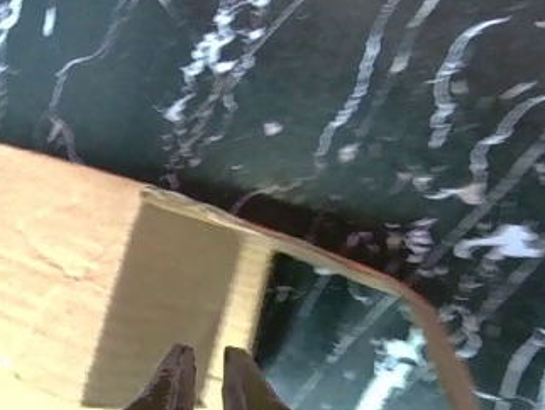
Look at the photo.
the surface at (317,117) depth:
22 centimeters
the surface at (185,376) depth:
12 centimeters
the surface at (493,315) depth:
20 centimeters
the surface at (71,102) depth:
25 centimeters
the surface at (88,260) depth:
14 centimeters
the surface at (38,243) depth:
14 centimeters
